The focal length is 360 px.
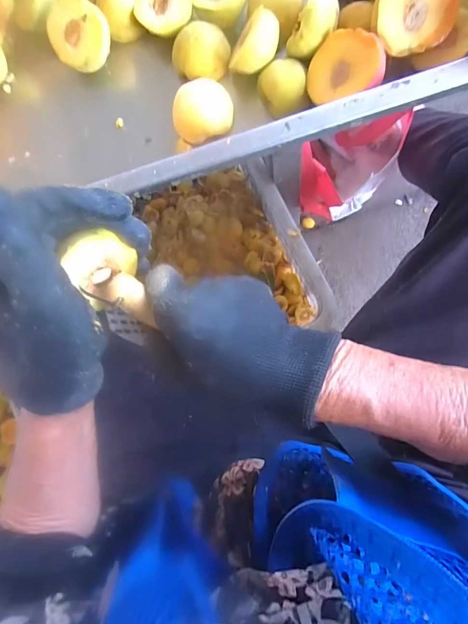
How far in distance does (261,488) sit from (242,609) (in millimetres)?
70

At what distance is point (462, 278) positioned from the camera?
339 mm

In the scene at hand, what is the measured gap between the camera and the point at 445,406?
20.3 cm

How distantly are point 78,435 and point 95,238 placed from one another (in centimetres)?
13.5

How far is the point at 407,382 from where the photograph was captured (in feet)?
0.692

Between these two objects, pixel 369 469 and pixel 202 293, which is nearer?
pixel 202 293

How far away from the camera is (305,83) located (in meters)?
0.339

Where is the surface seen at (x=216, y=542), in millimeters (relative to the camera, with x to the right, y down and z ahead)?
(-13, 175, 280)

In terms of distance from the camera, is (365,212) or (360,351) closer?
(360,351)

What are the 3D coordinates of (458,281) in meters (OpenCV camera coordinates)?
(0.217, -0.030, 0.341)

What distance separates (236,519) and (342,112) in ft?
1.133

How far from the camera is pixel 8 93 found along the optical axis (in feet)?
1.391

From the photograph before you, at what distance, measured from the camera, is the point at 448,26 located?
0.295m

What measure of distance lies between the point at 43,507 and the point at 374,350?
9.31 inches

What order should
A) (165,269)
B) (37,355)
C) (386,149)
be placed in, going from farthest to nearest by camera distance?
(386,149) > (165,269) > (37,355)

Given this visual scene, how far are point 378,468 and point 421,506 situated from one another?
0.134 ft

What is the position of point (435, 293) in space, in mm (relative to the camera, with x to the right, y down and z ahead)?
(201, -19, 353)

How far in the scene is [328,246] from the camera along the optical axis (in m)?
0.760

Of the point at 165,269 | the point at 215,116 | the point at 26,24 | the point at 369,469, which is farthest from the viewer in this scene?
the point at 26,24

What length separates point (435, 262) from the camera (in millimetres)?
356

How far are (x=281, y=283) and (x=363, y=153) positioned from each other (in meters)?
0.267

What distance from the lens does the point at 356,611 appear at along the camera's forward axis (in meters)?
0.167

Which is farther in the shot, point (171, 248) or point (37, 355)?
point (171, 248)
